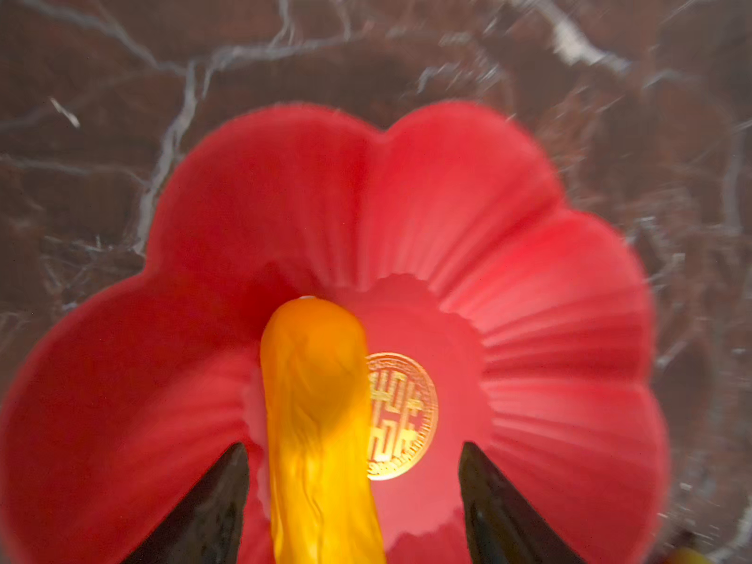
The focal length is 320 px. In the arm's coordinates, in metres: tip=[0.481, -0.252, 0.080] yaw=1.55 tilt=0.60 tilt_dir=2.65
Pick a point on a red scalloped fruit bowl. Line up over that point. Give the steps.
Red scalloped fruit bowl: at (419, 222)
Spot straight below the gripper: (334, 437)
Gap right in the picture ≈ 0.042 m
Gap up in the picture ≈ 0.078 m
Picture right, in the arm's axes = (cos(yaw), sin(yaw)) = (cos(1.55), sin(1.55)) = (0.021, 1.000)
Picture up, in the arm's axes = (-sin(yaw), cos(yaw)) = (-1.000, 0.021)
Move = gap right × picture right + gap up × picture up = 0.042 × (0.021, 1.000) + 0.078 × (-1.000, 0.021) = (-0.077, 0.044) m
New position = tip + move = (0.481, -0.252) + (-0.077, 0.044) = (0.404, -0.208) m
Distance to move = √((-0.077)² + 0.044²) = 0.089 m
Lined up before moving (within 0.02 m)? 0.089 ≥ 0.02, so no
